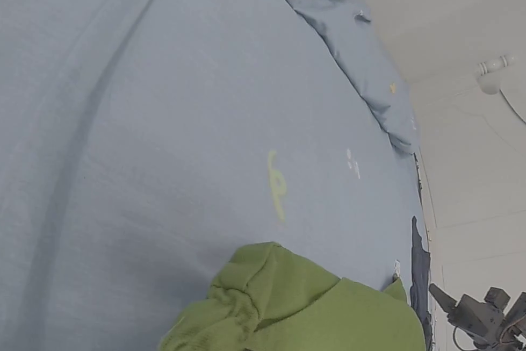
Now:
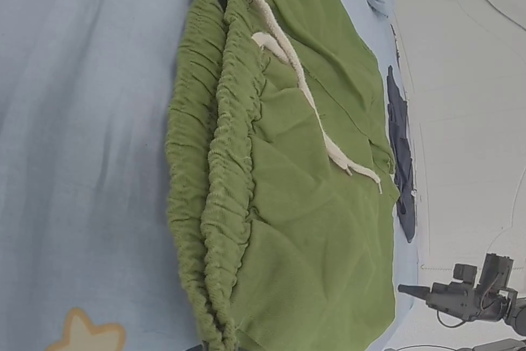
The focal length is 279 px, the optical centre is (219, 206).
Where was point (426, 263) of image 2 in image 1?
out of view
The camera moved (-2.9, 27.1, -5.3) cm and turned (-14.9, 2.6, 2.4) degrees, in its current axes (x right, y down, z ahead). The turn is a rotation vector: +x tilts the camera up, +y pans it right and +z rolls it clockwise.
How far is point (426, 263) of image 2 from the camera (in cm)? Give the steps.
Same point in image 1: out of view, so can't triangulate
Estimated depth: about 81.8 cm
